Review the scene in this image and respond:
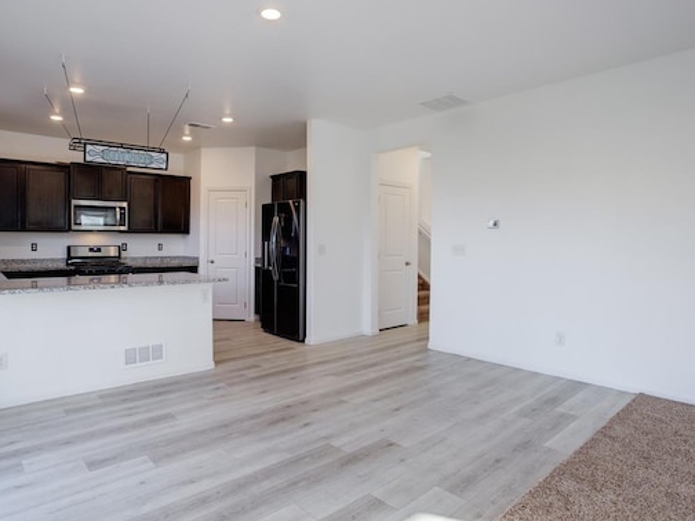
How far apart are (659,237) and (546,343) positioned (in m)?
1.36

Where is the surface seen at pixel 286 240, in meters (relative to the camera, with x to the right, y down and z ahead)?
(-0.82, -0.27, 5.83)

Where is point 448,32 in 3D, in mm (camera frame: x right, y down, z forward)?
(721, -1643, 3226)

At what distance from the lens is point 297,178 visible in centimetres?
601

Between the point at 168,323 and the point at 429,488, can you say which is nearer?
the point at 429,488

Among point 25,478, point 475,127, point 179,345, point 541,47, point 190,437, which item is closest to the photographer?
point 25,478

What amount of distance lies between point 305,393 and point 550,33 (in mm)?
3357

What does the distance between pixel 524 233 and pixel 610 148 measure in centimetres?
106

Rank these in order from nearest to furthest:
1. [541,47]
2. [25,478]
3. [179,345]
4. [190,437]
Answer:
[25,478] → [190,437] → [541,47] → [179,345]

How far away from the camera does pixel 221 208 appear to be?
7.06m

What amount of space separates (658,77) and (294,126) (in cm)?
380

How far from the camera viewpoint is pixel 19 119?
5.19 meters

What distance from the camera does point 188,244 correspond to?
24.5 feet

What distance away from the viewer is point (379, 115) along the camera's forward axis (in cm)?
537

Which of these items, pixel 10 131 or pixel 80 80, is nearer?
pixel 80 80

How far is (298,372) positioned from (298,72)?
111 inches

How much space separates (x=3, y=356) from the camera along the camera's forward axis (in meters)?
3.25

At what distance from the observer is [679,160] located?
12.4 ft

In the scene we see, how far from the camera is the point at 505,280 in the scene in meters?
4.84

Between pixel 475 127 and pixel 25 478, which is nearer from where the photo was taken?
pixel 25 478

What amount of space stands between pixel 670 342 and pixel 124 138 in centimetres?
691

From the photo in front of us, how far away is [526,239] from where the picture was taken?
15.3ft

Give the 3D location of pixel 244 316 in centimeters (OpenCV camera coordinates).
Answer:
(-167, 90, 710)
